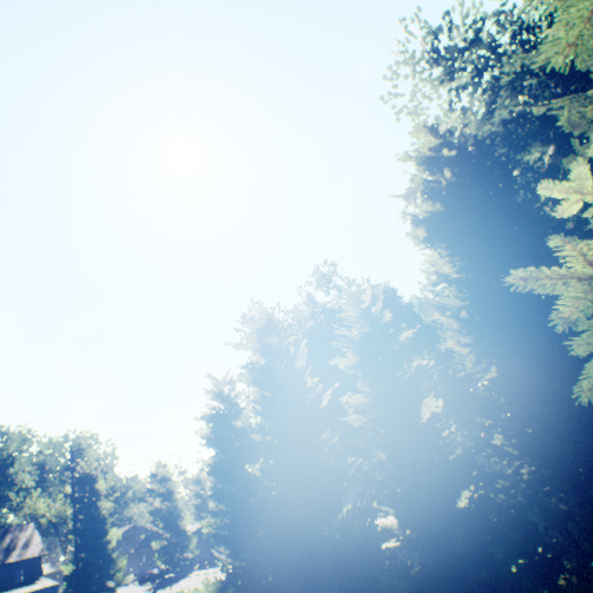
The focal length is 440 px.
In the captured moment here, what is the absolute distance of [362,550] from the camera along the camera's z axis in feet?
53.4

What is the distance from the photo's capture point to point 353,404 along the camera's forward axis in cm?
1637

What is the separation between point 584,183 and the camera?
18.3ft

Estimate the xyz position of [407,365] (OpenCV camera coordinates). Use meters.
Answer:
(4.17, 2.67, 16.80)

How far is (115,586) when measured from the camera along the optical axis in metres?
47.1

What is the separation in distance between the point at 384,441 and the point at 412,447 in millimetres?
1658

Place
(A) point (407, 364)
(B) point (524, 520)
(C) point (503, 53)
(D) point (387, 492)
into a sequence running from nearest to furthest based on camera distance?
1. (B) point (524, 520)
2. (D) point (387, 492)
3. (A) point (407, 364)
4. (C) point (503, 53)

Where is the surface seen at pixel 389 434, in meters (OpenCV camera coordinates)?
(3.35, 5.08, 15.99)

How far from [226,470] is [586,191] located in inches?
744

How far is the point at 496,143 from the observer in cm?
1998

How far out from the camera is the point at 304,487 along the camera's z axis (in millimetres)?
17744

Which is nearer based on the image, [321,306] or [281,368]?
[281,368]

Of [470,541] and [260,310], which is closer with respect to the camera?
[470,541]

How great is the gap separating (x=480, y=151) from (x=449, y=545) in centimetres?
1203

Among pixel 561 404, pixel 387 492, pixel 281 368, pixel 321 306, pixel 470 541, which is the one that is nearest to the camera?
pixel 561 404

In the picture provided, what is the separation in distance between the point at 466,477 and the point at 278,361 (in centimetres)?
959

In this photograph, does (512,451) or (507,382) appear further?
(512,451)

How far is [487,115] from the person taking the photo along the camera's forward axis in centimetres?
1969

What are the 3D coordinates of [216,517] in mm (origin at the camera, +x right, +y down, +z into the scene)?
(-3805, 10506, 20343)

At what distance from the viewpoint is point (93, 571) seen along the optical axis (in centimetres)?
4597

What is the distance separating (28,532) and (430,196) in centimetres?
6583

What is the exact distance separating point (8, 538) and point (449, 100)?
220 feet

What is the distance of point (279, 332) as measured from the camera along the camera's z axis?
20879 millimetres
